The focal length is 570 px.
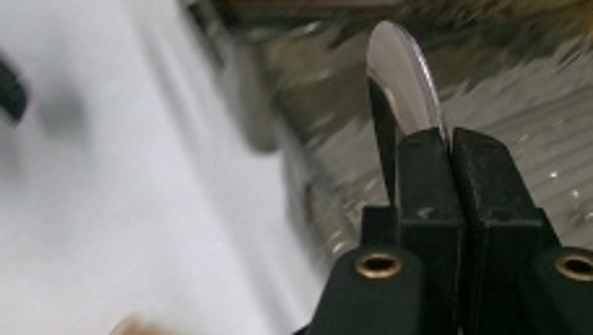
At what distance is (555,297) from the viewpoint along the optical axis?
0.06m

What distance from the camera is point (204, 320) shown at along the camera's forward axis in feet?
0.83

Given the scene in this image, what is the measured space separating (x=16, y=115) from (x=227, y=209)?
0.11m

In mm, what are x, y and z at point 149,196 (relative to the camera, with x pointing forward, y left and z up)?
(299, 71, -14)

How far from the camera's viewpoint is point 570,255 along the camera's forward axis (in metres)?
0.07

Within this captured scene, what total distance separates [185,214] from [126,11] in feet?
0.60

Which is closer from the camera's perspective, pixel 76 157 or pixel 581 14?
pixel 581 14

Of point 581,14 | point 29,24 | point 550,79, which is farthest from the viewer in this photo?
point 29,24

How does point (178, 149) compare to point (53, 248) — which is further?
point (178, 149)

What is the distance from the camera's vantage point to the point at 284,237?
0.28 meters

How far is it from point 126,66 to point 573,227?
27.7 centimetres

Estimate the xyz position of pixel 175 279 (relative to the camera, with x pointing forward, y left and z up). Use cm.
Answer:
(26.7, 5.2, -4.9)

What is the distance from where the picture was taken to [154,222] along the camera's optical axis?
288 mm

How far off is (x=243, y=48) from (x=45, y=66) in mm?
169

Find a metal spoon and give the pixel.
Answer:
[404, 76]

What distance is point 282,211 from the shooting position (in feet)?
0.94

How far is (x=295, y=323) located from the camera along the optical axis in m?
0.25

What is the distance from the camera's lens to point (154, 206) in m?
0.29
